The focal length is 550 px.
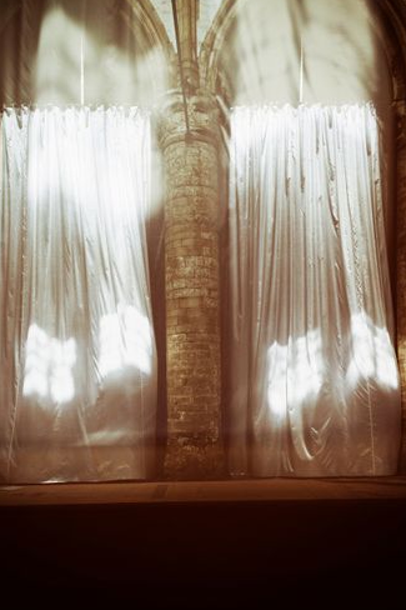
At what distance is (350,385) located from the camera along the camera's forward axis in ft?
22.5

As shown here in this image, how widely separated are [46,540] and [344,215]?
16.8 feet

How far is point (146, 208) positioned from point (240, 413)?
288cm

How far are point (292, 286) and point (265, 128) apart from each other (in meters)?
2.15

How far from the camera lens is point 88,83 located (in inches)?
282

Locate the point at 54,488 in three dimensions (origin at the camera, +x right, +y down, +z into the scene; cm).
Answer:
(-167, 205, 619)

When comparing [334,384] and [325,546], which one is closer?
[325,546]

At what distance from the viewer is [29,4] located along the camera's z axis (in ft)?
23.2

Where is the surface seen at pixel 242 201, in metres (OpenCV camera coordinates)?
(0.52, -1.35, 7.14)

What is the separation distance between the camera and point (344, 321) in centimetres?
701

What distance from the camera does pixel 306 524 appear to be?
456 cm

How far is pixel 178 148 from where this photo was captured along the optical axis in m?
6.75

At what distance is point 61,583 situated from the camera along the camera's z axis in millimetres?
3483

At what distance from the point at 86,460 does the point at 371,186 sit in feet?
16.4

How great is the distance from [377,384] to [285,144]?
329 cm

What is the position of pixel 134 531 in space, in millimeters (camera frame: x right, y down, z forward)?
(-544, 1789, 4392)

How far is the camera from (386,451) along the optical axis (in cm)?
679

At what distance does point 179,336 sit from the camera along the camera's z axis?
21.9 ft

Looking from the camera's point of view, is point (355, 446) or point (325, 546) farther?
point (355, 446)

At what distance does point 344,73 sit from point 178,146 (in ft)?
8.43
